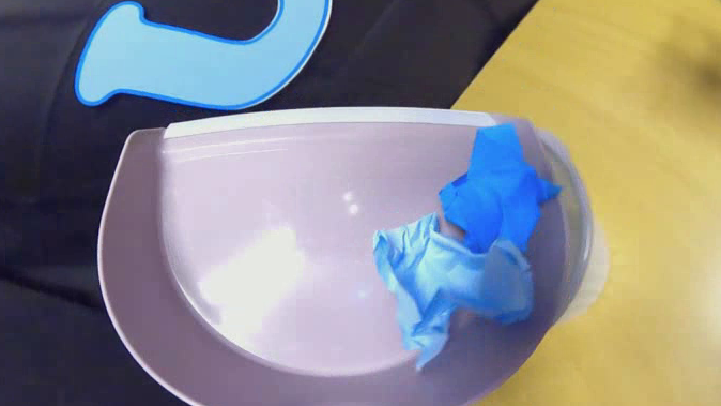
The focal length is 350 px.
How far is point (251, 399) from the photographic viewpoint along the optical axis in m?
0.099

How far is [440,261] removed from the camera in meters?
0.135

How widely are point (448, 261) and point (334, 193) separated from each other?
5.7 cm

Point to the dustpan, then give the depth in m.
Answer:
[288,256], 0.140 m

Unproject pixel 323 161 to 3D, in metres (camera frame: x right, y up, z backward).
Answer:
(-0.015, 0.020, -0.144)

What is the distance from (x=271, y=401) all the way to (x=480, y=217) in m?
0.117

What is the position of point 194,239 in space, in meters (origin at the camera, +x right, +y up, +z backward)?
(-0.074, -0.016, -0.138)

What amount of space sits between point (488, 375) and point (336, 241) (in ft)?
0.279

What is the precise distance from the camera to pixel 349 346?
12.9cm

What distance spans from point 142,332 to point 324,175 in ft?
0.337

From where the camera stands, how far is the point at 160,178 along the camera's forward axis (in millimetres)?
141

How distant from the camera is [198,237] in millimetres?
139

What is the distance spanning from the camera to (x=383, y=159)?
145mm

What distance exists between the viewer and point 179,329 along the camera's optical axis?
11.5 centimetres

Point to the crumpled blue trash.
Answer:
(470, 256)

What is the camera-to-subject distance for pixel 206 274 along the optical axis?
135 millimetres
